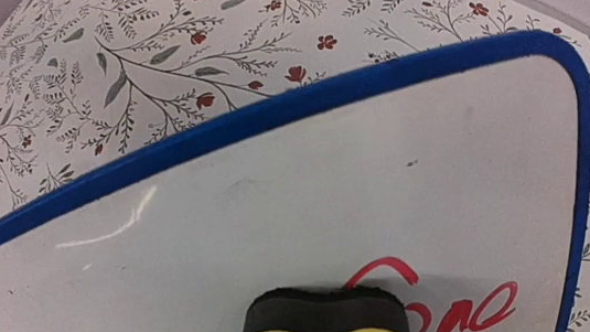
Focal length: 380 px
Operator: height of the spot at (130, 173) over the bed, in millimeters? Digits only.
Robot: 173
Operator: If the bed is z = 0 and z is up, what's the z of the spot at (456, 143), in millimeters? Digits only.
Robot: 162
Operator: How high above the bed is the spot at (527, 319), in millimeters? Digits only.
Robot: 111
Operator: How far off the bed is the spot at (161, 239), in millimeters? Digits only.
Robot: 161
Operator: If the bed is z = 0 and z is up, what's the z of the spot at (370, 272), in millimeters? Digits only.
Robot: 143
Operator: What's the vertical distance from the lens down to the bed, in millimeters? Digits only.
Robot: 231
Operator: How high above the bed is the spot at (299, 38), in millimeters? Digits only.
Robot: 0
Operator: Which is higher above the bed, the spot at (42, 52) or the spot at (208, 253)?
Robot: spot at (208, 253)
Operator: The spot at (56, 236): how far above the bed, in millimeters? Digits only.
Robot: 168
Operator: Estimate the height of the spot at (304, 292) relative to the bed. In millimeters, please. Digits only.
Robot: 144
